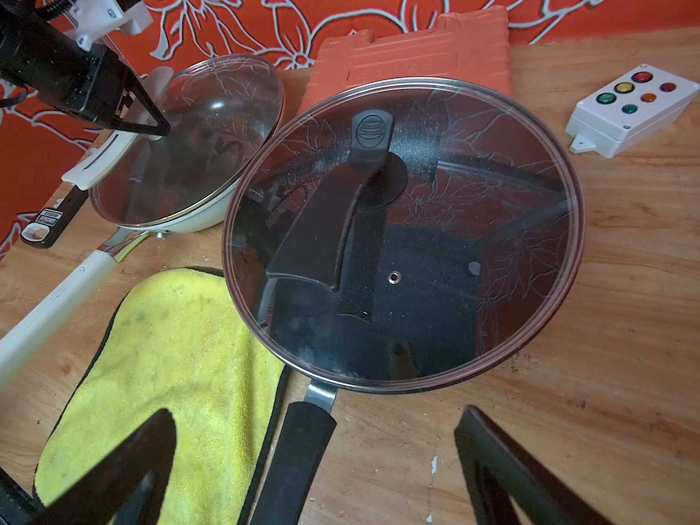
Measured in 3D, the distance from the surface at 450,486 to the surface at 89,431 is 393 millimeters.
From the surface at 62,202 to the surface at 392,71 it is 655 millimeters.
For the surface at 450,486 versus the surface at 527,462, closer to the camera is the surface at 527,462.
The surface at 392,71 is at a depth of 404 millimeters.
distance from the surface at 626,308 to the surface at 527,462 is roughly 280 millimeters
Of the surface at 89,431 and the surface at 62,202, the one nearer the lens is the surface at 89,431.
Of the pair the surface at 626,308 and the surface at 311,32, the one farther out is the surface at 311,32.
